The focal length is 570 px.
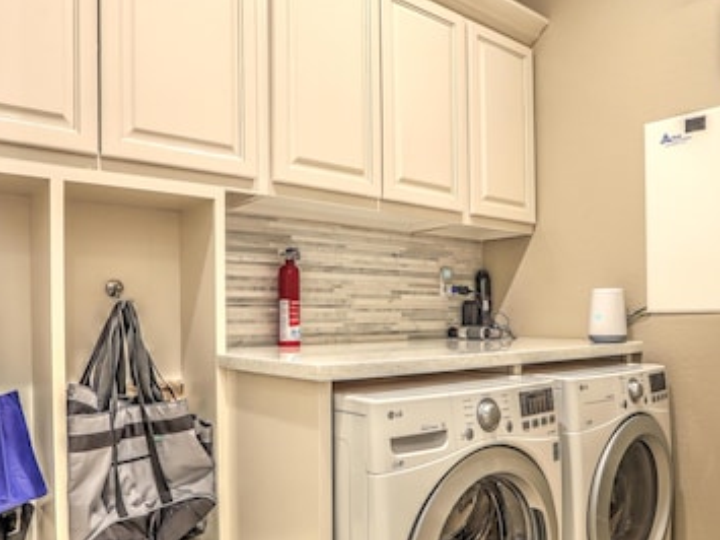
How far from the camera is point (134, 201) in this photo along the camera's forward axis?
176 centimetres

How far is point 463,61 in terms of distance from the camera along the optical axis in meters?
2.41

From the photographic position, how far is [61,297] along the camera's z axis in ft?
4.76

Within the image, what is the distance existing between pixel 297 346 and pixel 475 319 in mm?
1010

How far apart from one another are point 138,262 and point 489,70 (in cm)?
164

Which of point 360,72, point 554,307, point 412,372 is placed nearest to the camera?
point 412,372

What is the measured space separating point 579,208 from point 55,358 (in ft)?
6.83

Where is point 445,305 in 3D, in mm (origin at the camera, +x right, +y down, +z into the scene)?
(404, 178, 2730)

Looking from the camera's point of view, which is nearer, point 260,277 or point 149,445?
point 149,445

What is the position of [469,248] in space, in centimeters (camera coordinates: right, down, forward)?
(54, -9, 287)

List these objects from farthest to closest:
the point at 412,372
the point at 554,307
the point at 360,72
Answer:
the point at 554,307 > the point at 360,72 > the point at 412,372

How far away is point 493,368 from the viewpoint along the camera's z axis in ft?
5.65

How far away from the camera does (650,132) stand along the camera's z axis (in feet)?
7.55

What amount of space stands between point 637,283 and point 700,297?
0.77 feet

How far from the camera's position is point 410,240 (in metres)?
2.64

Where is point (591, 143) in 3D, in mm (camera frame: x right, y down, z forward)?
(970, -520, 2490)

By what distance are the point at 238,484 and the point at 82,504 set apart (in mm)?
421

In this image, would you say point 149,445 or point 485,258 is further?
point 485,258

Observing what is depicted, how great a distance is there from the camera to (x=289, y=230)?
7.26ft

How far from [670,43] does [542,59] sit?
550 mm

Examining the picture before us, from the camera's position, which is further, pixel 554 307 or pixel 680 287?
pixel 554 307

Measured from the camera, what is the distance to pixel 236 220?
2088mm

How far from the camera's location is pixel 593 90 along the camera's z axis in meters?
2.50
